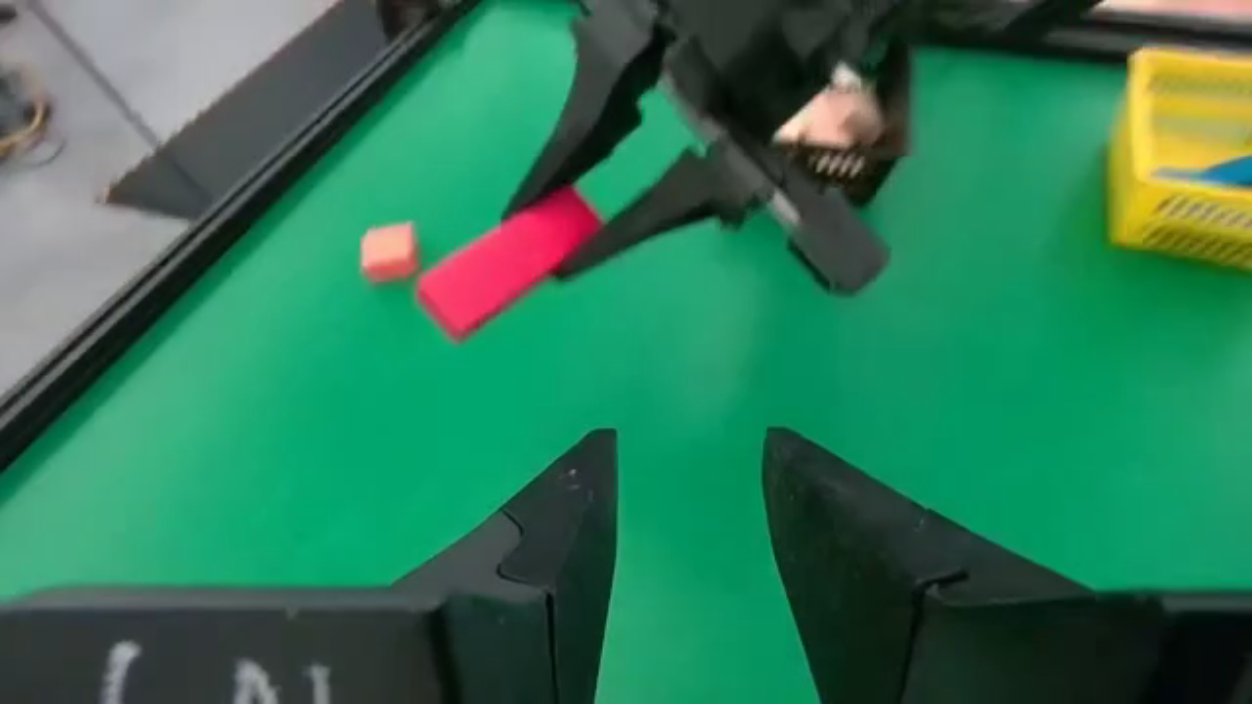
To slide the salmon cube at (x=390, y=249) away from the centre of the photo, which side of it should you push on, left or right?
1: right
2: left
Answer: 1
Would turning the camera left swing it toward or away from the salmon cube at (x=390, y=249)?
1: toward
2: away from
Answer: 1
